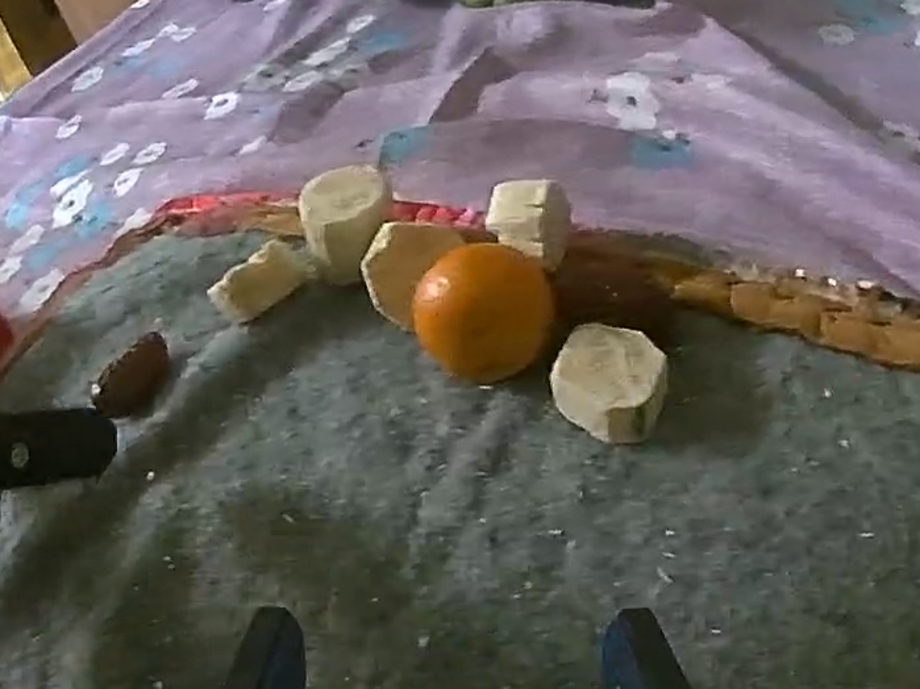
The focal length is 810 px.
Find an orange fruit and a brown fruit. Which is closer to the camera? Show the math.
Orange fruit: at (481, 308), depth ≈ 18.6 cm
Brown fruit: at (137, 374), depth ≈ 22.9 cm
Depths: 18.6 < 22.9
Answer: orange fruit
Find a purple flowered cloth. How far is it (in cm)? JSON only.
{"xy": [816, 142], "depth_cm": 22.1}
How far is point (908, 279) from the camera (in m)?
0.192
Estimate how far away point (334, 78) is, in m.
0.355
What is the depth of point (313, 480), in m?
0.200
